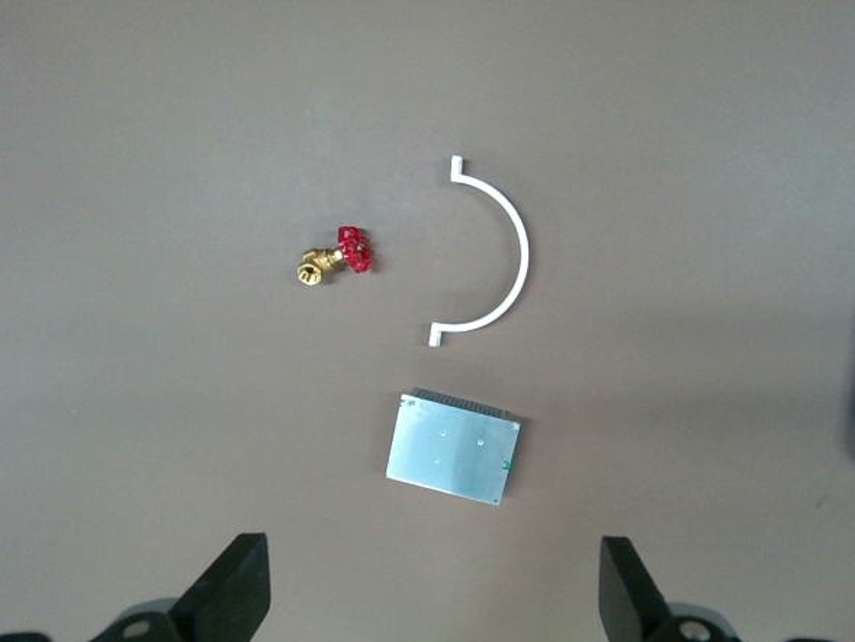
The forward distance from the fingertips along the tool axis to the metal box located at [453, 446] is forty-four centimetres.
